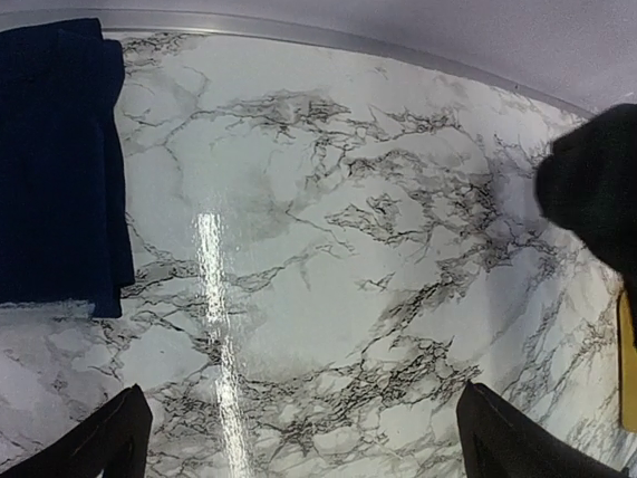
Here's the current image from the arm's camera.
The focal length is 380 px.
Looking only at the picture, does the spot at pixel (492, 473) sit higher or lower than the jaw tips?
Lower
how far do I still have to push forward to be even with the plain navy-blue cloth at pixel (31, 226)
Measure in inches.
3.6
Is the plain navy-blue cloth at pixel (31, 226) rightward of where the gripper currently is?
No
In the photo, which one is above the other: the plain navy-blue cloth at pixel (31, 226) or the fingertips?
The plain navy-blue cloth at pixel (31, 226)
